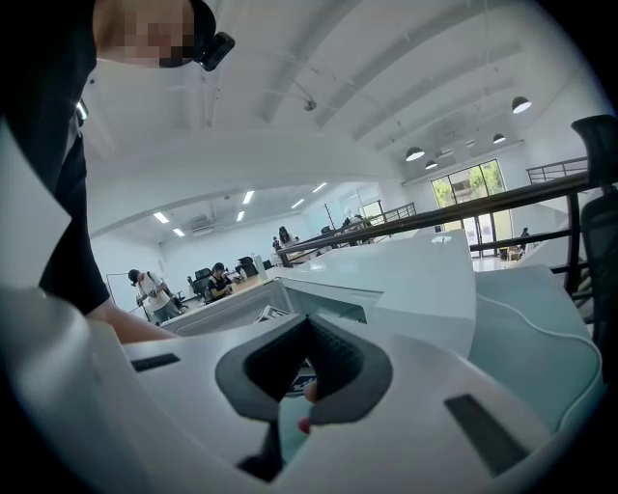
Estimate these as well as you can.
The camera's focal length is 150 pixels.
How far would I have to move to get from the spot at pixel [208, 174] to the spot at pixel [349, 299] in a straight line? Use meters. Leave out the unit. 2.875
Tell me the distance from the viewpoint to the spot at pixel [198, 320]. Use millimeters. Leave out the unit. 299
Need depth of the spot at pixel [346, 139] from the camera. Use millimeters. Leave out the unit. 3843
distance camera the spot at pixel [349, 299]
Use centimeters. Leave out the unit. 21.8
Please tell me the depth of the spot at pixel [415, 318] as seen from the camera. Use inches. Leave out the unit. 4.4
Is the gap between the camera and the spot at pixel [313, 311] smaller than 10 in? no
